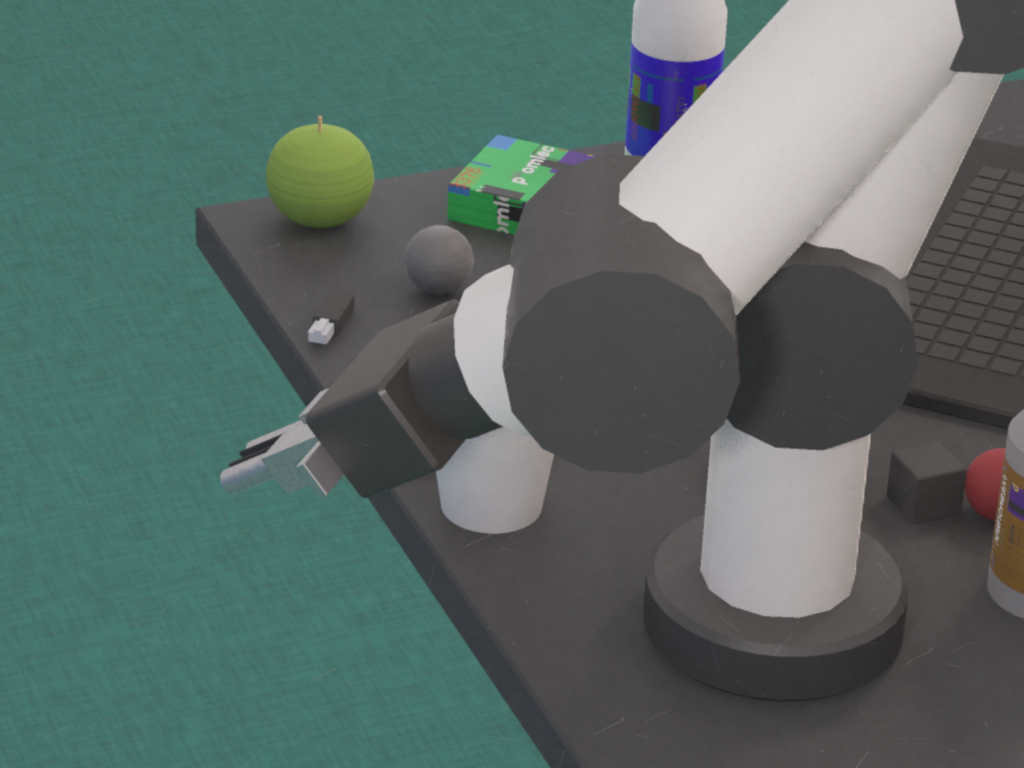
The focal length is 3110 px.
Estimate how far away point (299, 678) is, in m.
3.075
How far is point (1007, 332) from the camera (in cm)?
189.9
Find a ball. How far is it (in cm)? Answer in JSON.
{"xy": [439, 260], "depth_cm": 191.2}
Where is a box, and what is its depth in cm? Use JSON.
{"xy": [504, 182], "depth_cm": 201.5}
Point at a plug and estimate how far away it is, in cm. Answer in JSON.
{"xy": [331, 316], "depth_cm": 188.6}
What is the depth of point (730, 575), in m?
1.590
